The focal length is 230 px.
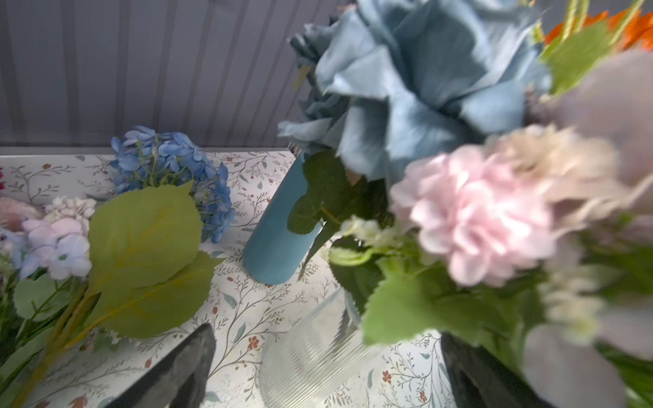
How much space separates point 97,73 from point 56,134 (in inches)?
4.70

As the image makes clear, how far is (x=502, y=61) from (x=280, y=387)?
326mm

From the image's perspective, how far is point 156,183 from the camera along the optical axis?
31.6 cm

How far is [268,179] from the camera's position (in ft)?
1.95

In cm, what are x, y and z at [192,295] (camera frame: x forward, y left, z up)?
(28.4, 16.7, -10.7)

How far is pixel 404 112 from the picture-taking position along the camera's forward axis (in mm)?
76

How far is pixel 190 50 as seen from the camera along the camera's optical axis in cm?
41.4

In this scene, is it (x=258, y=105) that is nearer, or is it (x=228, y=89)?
(x=228, y=89)

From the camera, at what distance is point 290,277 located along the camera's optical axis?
40.3cm

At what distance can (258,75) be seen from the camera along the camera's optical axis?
0.54m

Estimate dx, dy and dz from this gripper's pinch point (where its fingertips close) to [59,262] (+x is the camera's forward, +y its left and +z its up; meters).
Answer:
(0.105, 0.233, 0.004)

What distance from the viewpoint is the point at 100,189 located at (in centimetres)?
34.9

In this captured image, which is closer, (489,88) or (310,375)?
(489,88)

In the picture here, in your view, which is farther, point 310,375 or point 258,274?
point 258,274

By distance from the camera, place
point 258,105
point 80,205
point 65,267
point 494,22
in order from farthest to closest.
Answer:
1. point 258,105
2. point 80,205
3. point 65,267
4. point 494,22

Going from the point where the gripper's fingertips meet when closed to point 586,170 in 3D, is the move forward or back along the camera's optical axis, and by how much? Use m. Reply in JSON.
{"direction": "back", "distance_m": 0.042}

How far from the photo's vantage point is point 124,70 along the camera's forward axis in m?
0.37

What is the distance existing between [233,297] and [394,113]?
355 mm

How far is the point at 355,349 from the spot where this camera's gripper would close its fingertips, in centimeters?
14.5

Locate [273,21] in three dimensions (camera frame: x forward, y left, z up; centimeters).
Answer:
(47.7, 11.1, 35.8)

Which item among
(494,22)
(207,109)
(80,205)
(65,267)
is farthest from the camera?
(207,109)

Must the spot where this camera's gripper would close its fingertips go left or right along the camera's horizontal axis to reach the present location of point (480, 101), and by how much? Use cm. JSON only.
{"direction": "right", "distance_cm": 4.8}

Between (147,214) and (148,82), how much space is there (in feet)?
0.93

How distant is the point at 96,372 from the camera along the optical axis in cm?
22.8

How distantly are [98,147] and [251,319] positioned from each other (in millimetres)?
397

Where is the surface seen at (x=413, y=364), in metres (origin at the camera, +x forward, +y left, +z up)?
(0.436, -0.164, -0.286)
